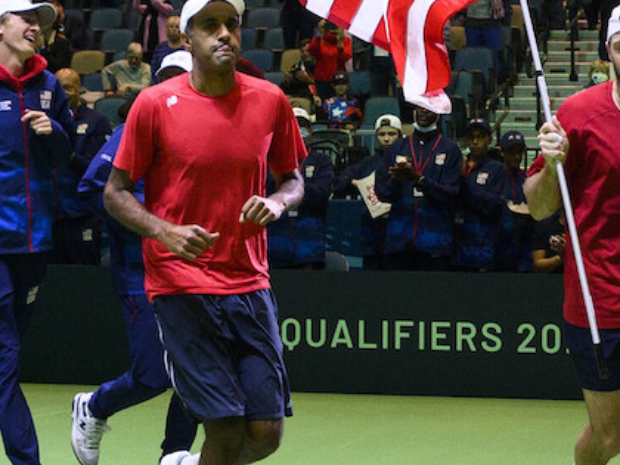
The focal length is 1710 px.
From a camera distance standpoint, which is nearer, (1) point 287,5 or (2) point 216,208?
(2) point 216,208

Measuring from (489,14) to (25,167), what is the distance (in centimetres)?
977

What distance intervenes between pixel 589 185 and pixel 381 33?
1344 mm

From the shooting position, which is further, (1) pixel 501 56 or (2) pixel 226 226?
(1) pixel 501 56

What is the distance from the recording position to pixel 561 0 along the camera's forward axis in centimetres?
1832

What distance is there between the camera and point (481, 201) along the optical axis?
1176 cm

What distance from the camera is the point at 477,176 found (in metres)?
11.8

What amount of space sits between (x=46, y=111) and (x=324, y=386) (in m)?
4.26

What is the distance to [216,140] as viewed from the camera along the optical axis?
5.71 m

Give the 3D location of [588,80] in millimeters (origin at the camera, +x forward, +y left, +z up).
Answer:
(17114, -2790, 1525)

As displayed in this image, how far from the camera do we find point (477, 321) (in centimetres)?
1110

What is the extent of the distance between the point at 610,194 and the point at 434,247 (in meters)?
6.01

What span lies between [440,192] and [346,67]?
5.16 m

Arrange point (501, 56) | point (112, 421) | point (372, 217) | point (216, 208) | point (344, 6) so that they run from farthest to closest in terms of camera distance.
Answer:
point (501, 56), point (372, 217), point (112, 421), point (344, 6), point (216, 208)

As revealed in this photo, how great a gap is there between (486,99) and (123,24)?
4.77 m

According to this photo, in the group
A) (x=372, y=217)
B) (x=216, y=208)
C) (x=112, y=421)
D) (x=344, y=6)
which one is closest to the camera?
(x=216, y=208)

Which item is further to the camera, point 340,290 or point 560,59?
point 560,59

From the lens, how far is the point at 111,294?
11.5m

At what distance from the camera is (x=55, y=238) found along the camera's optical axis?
11.8m

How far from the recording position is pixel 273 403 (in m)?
5.64

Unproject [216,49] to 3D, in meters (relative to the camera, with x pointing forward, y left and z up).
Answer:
(5.68, 0.31, 0.61)

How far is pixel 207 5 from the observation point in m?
5.67

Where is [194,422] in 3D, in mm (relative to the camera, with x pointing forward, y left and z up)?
(7318, 497, -816)
